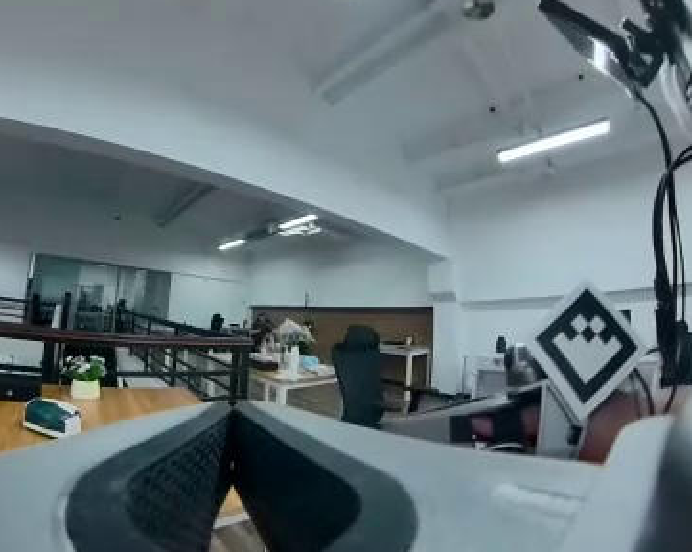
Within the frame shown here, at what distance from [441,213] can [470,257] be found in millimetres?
822

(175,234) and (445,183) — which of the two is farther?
(175,234)

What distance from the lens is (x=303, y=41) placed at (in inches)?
90.00

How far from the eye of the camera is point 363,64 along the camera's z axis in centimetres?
245.7

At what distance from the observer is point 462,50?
248.9 cm

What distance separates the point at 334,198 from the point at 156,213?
5197 mm

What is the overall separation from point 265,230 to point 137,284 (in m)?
3.273

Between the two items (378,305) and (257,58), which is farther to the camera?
(378,305)

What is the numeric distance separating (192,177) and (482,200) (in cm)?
443.7

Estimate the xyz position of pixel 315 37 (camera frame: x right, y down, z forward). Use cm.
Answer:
(-11.3, -221.0, 227.3)

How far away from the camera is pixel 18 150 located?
2.353 metres

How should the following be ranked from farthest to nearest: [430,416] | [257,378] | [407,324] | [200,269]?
[200,269], [407,324], [257,378], [430,416]

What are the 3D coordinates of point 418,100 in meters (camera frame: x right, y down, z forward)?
(0.944, -1.954, 3.168)

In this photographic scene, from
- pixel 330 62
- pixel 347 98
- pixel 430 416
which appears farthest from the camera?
pixel 347 98

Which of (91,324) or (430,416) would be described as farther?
(91,324)

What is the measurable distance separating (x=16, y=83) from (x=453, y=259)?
5.525m

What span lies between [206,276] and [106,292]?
2.426 meters

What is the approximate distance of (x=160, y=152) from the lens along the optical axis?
1.471 meters

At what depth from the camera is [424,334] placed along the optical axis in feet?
17.102

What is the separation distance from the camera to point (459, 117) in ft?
11.412

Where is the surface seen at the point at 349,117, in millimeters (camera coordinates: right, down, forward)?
(135, -1796, 3172)

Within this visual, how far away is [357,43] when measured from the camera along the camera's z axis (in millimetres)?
2406

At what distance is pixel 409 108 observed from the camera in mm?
3285
